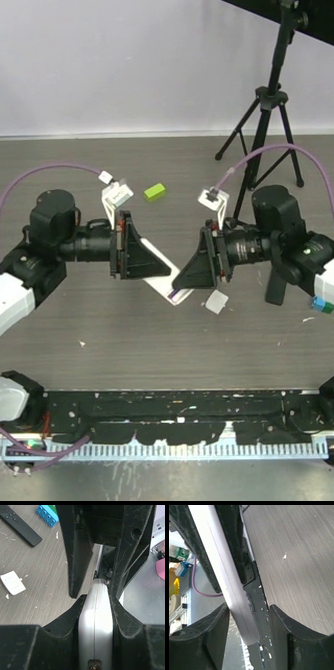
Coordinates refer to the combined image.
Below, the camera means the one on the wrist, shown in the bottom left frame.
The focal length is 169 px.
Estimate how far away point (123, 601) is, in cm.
57.1
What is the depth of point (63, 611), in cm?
41.3
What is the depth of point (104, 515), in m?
0.164
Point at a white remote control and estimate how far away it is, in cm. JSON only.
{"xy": [13, 583], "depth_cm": 35.9}
